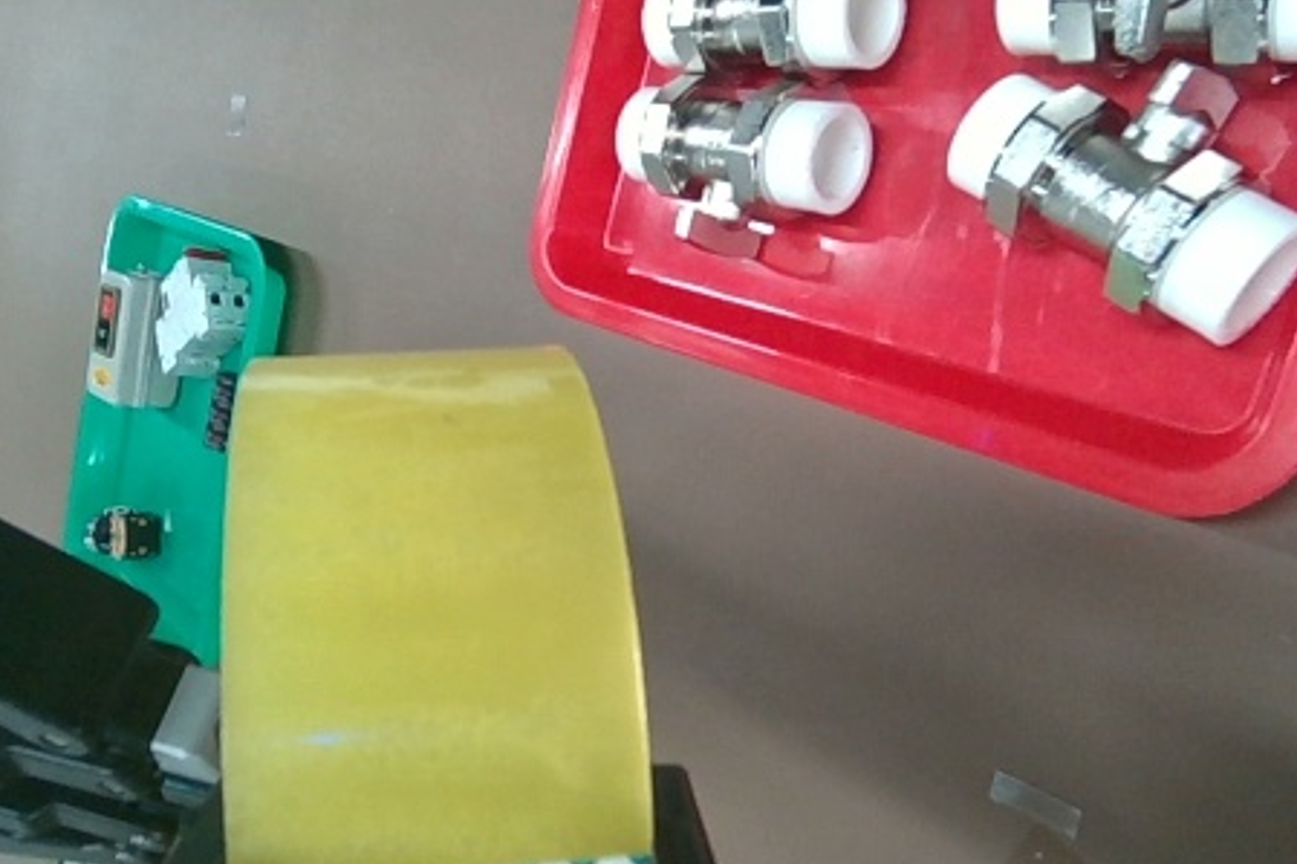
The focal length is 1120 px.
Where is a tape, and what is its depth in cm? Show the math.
Pixel: (437, 790)
Opposite edges: (225, 728), (643, 712)
Apparent span = √((643 − 225)² + (728 − 712)²) = 418 px
Actual span ≈ 4.9 cm
Distance from the camera = focal length × actual span ÷ apparent span = 1120 × 4.9 ÷ 418 = 13.1 cm
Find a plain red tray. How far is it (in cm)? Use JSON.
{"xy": [899, 313], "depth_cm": 42.0}
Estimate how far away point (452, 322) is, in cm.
62.0
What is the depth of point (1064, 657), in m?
0.376
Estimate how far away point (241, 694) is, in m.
0.130
